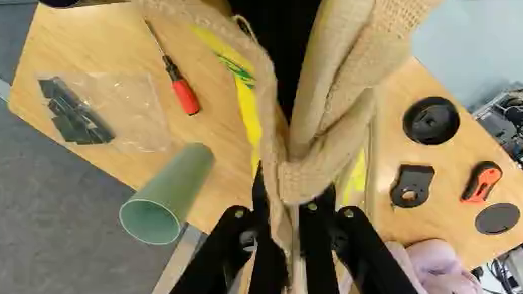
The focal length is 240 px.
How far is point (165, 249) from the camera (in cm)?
54.5
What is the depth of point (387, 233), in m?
0.555
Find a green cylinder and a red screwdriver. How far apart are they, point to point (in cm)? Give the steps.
Green cylinder: at (167, 192), depth ~ 35.6 cm
Red screwdriver: at (186, 95), depth ~ 43.0 cm
Difference in the image plane ~ 15.1 cm
Depth difference = 43.0 - 35.6 = 7.4 cm
Distance = sqrt(difference in the image plane**2 + depth difference**2) = sqrt(15.1**2 + 7.4**2) = 16.8 cm
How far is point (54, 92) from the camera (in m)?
0.460
